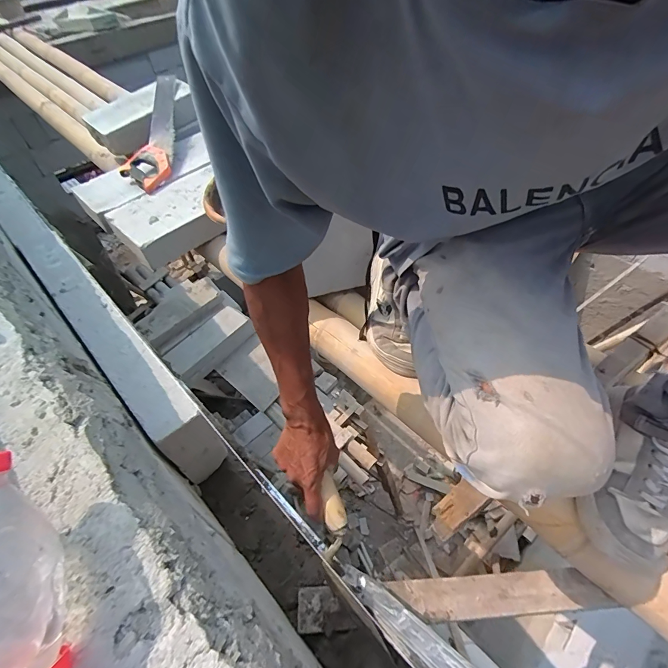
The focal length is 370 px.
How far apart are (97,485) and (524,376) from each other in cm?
35.8

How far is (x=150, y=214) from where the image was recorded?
933 millimetres

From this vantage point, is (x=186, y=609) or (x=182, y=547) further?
(x=182, y=547)

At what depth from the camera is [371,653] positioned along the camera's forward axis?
0.504 m

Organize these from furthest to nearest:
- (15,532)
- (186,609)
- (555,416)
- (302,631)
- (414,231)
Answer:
(302,631) > (414,231) > (555,416) > (186,609) > (15,532)

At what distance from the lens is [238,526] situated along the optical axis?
0.611 meters

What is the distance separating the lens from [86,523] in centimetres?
27.7

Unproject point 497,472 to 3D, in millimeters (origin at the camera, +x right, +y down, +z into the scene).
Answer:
(136, 116, 310)

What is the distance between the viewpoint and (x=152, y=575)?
10.41 inches

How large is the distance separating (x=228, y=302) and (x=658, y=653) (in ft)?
8.229

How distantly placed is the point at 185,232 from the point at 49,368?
2.035ft

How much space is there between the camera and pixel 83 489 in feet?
0.948

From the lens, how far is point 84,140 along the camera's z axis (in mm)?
1492

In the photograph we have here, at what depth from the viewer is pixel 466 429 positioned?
339 millimetres

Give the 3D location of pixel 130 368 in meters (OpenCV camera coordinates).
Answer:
(-0.314, 0.053, 0.575)

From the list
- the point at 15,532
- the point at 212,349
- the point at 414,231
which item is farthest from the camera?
the point at 212,349

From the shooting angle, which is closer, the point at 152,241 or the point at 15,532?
the point at 15,532

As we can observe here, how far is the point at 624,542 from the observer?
429 mm

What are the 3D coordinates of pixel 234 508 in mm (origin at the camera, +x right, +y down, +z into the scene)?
(-168, 294, 627)

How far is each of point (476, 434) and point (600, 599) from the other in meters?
0.412

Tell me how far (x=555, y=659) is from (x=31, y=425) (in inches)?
88.76

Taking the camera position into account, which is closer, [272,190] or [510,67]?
[510,67]

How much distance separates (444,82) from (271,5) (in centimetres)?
9.7
